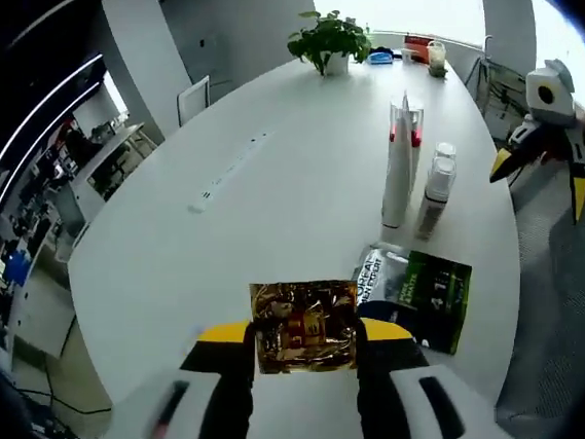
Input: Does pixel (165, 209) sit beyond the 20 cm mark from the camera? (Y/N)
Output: Y
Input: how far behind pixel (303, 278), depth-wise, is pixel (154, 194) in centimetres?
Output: 25.3 cm
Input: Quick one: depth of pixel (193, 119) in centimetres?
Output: 89.4 cm
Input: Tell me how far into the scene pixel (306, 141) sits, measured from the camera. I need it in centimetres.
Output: 47.8 cm
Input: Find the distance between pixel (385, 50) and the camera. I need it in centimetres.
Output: 92.0 cm
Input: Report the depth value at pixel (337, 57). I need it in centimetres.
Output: 73.9 cm
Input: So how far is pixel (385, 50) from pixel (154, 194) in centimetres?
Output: 139.2 cm
